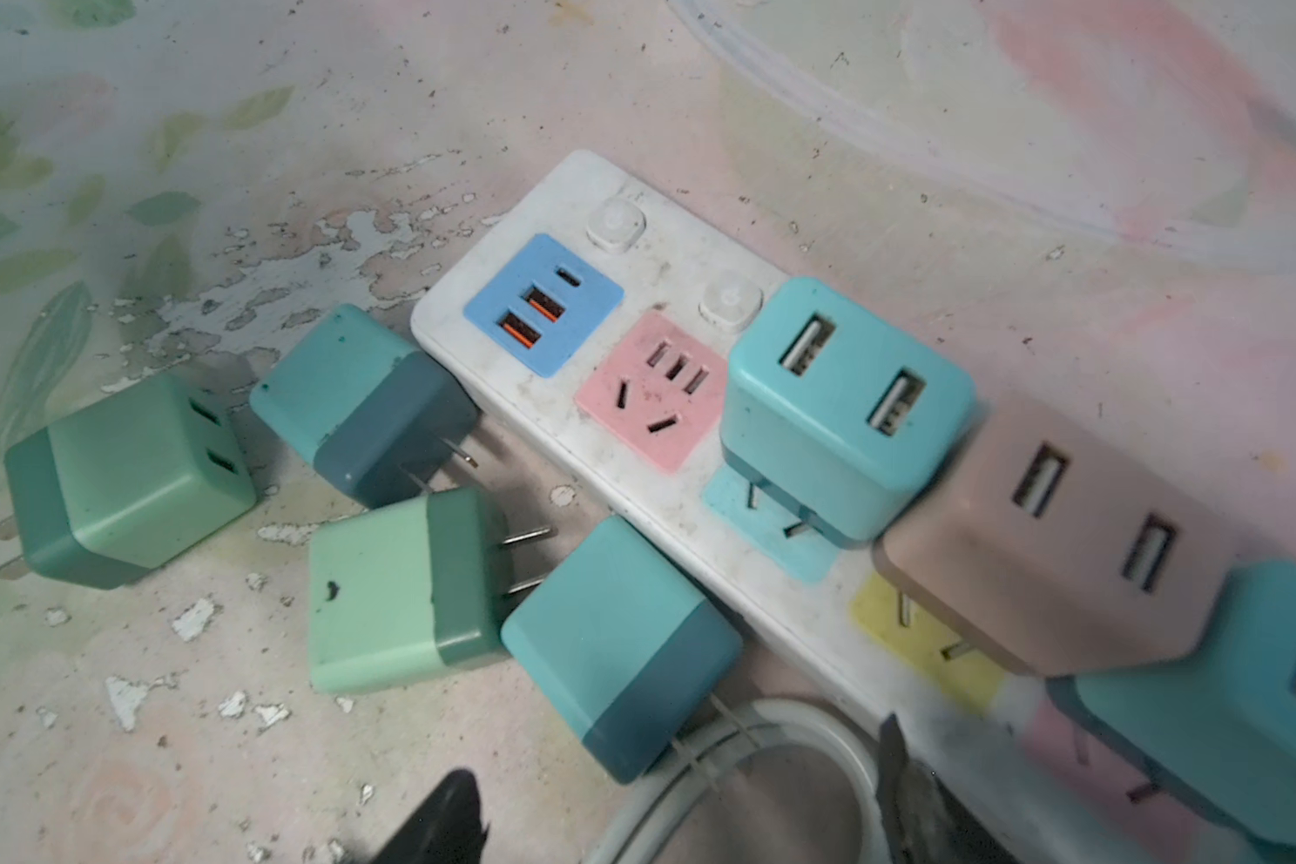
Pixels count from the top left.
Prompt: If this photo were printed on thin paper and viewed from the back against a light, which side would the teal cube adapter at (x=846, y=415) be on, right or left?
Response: left

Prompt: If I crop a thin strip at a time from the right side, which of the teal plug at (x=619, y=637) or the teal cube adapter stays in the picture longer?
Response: the teal plug

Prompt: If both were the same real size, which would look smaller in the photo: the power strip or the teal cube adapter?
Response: the power strip

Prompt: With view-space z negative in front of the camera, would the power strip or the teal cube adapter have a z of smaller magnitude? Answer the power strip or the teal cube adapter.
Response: the teal cube adapter

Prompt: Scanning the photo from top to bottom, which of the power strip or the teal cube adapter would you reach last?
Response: the teal cube adapter

